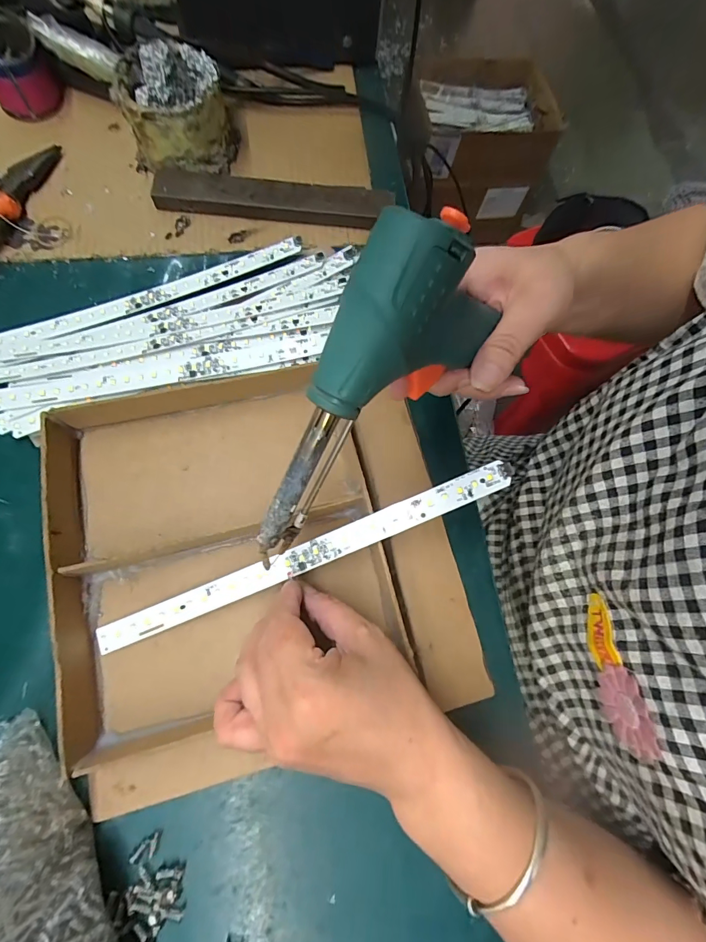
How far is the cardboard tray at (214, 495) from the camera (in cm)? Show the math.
Opposite edges: (47, 587), (377, 500)
True size: about 23.1 cm
Apparent size = sqrt((377 - 47)^2 + (587 - 500)^2) = 341 px
Focal length: about 410 px
Distance = focal length * true size / apparent size = 410 * 23.1 / 341 = 27.8 cm
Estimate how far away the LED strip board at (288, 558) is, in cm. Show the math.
Opposite edges: (96, 644), (512, 470)
True size: about 29.1 cm
Apparent size = sqrt((512 - 96)^2 + (644 - 470)^2) = 451 px
Distance = focal length * true size / apparent size = 410 * 29.1 / 451 = 26.5 cm
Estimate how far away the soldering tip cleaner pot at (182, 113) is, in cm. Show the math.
Opposite edges: (155, 39), (155, 172)
True size: about 11.1 cm
Apparent size = 172 - 39 = 133 px
Distance = focal length * true size / apparent size = 410 * 11.1 / 133 = 34.2 cm
